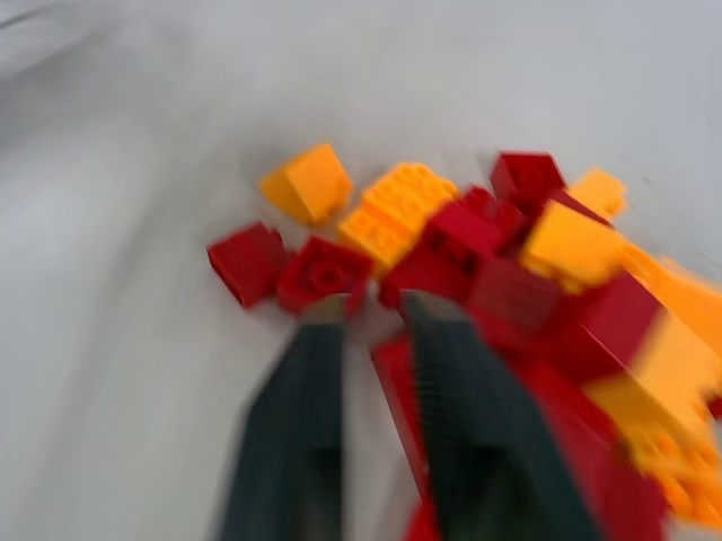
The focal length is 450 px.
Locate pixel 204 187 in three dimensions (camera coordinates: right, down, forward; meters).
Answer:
(-0.073, -0.040, 0.216)

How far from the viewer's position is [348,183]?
8.36 inches

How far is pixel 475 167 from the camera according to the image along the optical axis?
24.3 centimetres

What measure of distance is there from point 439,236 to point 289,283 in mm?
66

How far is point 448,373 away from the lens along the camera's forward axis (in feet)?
0.229

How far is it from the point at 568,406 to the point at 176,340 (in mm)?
145

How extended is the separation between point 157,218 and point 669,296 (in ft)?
0.719

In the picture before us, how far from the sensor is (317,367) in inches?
2.78

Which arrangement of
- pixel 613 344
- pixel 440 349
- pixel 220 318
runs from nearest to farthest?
pixel 440 349
pixel 613 344
pixel 220 318

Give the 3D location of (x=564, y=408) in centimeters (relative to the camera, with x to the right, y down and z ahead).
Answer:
(6.9, 4.6, 14.6)

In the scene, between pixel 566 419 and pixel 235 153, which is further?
pixel 235 153

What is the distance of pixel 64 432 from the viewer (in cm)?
15.6

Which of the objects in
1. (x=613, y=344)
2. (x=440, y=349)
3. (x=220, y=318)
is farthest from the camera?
(x=220, y=318)

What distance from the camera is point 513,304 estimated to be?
0.166m

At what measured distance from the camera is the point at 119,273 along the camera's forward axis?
0.626 feet

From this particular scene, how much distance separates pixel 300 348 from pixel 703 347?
14.3 cm

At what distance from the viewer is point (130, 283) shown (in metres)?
0.187

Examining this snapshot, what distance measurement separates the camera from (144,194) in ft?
0.696

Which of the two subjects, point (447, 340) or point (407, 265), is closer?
point (447, 340)

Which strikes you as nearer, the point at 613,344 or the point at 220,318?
the point at 613,344

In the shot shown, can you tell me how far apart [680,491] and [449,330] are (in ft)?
0.422

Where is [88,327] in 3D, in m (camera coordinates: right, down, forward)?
(-0.107, 0.023, 0.177)

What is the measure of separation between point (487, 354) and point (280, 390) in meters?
0.034
